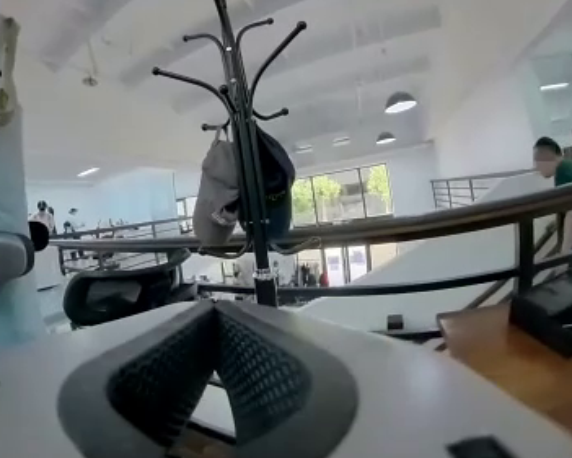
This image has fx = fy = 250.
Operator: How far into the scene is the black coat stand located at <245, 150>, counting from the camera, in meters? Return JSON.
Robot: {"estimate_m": 0.511}
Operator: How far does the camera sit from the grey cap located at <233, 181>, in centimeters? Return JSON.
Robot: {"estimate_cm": 52.6}
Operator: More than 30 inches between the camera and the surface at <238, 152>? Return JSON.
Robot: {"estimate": false}
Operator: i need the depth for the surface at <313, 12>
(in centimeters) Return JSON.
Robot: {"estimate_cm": 283.3}
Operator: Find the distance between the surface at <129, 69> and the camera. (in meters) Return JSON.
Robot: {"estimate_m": 2.864}
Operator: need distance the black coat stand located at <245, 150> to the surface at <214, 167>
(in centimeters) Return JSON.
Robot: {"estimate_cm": 8.0}
